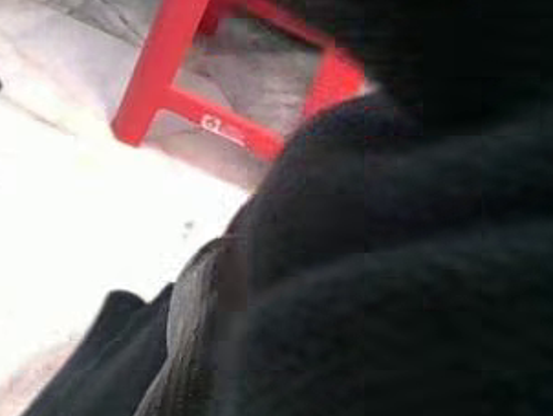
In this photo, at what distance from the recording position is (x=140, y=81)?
101.3 centimetres

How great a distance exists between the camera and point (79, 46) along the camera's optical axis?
3.888ft

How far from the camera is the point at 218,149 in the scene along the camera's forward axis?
1152mm

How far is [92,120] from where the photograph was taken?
3.611 ft

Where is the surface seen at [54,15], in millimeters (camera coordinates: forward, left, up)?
(1211, 365, 315)

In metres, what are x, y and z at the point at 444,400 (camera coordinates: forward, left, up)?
(0.063, -0.014, -0.016)

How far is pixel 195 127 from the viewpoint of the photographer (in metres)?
1.163

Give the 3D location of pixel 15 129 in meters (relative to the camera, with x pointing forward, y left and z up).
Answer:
(1.042, 0.370, 0.111)

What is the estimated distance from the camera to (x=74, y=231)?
97.2cm

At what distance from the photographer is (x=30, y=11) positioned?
119.9cm

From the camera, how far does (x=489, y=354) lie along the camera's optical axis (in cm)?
6.1

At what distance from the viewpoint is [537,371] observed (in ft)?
0.199
